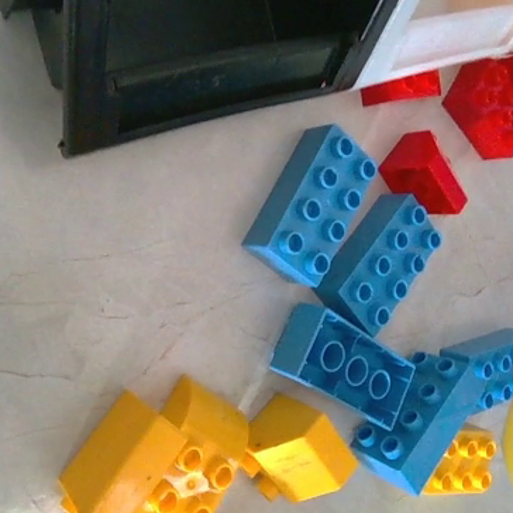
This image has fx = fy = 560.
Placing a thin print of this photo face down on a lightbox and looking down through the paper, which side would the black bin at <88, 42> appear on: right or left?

right

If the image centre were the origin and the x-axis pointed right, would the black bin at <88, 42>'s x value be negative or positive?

negative

